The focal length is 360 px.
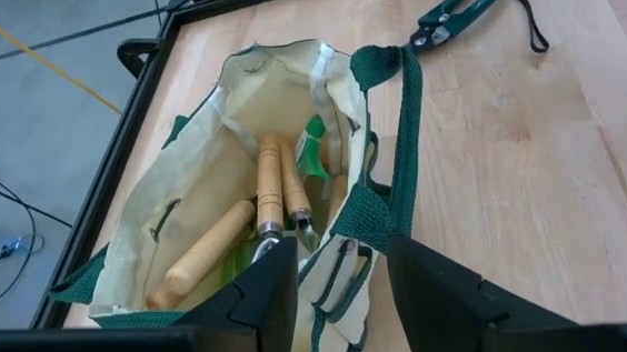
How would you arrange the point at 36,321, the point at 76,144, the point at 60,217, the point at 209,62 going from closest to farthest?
the point at 36,321 < the point at 209,62 < the point at 60,217 < the point at 76,144

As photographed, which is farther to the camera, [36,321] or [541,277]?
[36,321]

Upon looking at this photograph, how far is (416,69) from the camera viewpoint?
22.7 centimetres

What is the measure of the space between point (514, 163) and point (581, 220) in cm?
6.3

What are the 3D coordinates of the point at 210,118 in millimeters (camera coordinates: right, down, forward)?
(-68, -38, 236)

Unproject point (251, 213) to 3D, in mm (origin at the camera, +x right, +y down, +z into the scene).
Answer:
(-43, 26, 250)

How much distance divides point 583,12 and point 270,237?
14.58 inches

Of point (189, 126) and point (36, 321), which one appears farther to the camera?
point (36, 321)

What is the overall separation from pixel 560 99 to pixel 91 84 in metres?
2.694

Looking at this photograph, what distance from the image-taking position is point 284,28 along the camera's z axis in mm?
493

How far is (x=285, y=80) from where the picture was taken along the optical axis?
0.253m

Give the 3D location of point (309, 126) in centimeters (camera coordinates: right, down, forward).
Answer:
(-0.3, -3.8, 27.6)

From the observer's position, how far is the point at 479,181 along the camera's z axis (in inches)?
11.60

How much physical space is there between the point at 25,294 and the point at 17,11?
3.394 meters

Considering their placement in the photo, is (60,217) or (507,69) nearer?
(507,69)

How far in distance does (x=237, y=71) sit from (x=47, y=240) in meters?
1.933

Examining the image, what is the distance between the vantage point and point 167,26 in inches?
22.21

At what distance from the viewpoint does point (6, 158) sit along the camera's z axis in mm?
2187

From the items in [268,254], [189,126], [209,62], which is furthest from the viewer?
[209,62]

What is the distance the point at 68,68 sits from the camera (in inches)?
101.61

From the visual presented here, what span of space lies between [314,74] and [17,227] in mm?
2214

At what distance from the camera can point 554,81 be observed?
1.057 feet

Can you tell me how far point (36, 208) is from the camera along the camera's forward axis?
6.036 ft
